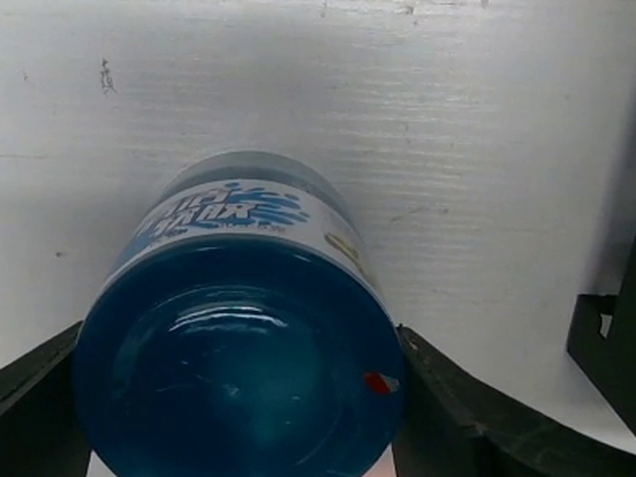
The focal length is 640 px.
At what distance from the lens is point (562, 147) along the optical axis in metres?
0.178

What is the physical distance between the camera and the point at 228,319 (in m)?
0.110

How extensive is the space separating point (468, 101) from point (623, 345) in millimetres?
76

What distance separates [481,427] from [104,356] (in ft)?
0.216

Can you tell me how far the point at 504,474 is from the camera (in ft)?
0.237

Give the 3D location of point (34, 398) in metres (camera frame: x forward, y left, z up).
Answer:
(0.099, 0.046, -0.026)

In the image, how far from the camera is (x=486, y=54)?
0.553ft

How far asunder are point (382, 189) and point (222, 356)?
0.275 ft

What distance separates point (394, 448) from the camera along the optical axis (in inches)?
5.19

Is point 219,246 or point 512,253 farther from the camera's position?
point 512,253

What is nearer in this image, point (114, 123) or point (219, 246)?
point (219, 246)

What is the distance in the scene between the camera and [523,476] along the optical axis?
0.067 m

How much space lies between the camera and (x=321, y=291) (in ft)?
0.365

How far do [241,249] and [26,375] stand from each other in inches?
1.67

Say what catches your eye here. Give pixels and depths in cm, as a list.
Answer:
- blue pot (233, 392): 11.3 cm

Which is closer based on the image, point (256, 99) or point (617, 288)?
point (256, 99)

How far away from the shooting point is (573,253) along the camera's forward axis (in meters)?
0.189

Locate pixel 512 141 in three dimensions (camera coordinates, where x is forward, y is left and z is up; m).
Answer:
(0.177, -0.052, 0.026)
